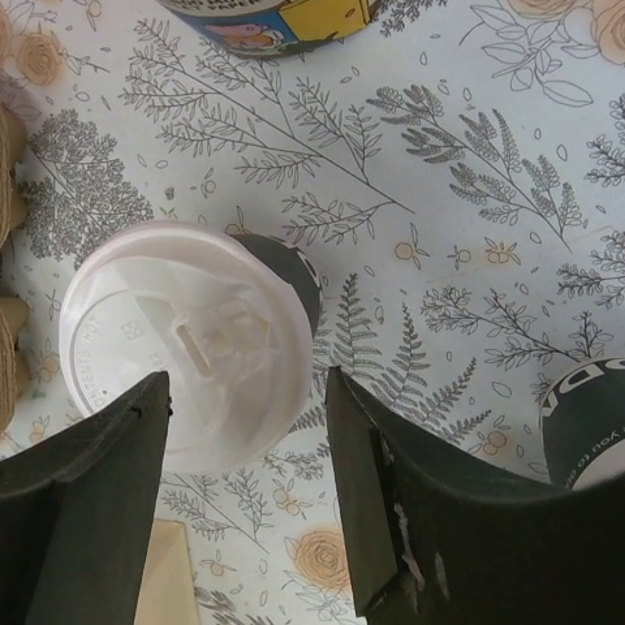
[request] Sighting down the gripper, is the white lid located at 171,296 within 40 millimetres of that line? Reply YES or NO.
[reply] YES
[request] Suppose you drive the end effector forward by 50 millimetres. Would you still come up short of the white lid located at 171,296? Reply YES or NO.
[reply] NO
